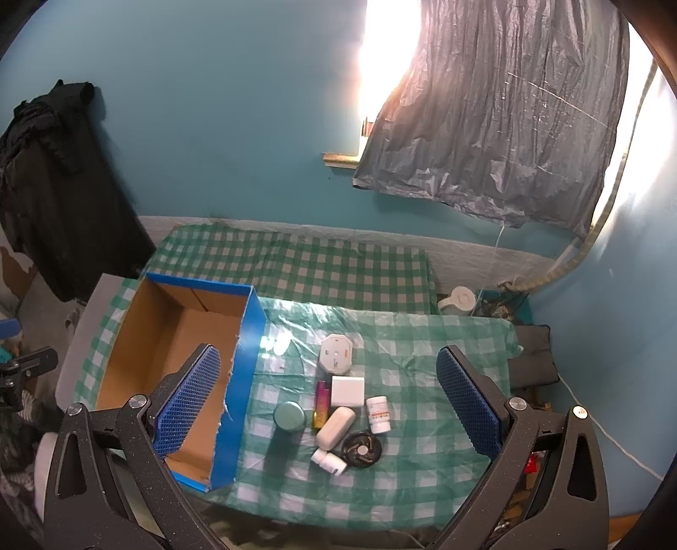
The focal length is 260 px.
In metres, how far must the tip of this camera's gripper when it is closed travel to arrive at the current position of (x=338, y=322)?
0.344

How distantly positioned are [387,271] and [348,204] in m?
0.285

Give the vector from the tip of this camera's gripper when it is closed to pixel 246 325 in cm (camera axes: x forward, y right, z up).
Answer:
(23.2, -11.9, -3.8)

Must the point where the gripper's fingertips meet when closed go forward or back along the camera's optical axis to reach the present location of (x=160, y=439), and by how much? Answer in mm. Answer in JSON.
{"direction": "back", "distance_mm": 71}

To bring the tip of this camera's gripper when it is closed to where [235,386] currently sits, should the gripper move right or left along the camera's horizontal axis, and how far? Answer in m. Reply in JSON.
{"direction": "left", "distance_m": 0.128}

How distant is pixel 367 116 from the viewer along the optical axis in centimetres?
63.8

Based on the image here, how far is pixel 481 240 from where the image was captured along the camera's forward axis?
0.932 meters

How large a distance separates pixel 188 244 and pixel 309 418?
963 millimetres

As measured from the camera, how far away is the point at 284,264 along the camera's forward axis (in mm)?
957

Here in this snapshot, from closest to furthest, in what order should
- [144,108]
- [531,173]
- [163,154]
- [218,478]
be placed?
[218,478] → [531,173] → [144,108] → [163,154]

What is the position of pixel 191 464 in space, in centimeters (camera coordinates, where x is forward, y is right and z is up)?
(30.0, -22.5, -31.5)

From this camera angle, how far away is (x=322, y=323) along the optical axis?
467mm

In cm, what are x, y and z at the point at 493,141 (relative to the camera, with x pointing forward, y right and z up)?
(53.4, 44.7, 35.8)

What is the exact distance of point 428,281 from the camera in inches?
36.08

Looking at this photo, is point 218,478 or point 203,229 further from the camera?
point 203,229

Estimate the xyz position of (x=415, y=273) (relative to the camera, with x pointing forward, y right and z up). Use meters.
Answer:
(0.937, 0.326, 0.002)

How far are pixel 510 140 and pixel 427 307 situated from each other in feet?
1.986

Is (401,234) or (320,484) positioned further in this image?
(401,234)

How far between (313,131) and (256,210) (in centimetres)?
41.7

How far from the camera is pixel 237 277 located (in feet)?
3.107

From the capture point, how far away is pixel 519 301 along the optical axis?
1116 mm

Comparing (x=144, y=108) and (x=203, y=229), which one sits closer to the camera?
(x=144, y=108)

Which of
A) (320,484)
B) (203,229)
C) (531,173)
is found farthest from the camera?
(203,229)

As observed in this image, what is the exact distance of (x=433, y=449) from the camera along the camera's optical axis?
0.324m

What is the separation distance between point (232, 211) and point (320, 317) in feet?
2.446

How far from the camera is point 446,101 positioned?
511 mm

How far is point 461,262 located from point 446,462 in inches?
36.00
